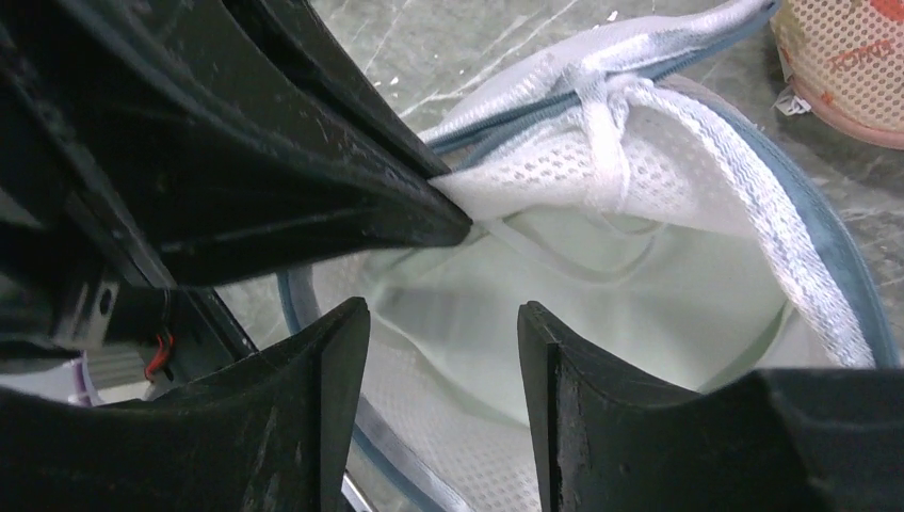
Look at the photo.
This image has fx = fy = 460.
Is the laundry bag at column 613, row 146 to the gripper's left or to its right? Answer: right
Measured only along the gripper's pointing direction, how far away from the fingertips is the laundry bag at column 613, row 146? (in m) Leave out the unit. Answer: 0.006
